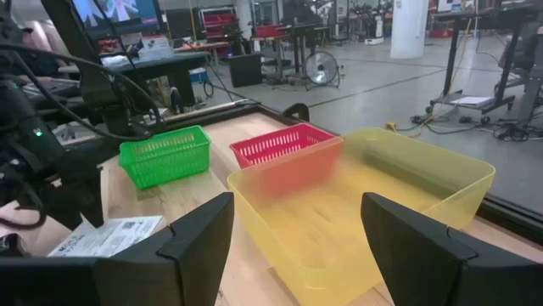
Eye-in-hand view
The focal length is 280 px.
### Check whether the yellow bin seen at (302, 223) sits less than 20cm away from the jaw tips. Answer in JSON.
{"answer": false}

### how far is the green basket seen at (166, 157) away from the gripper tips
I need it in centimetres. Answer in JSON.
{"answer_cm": 40.1}

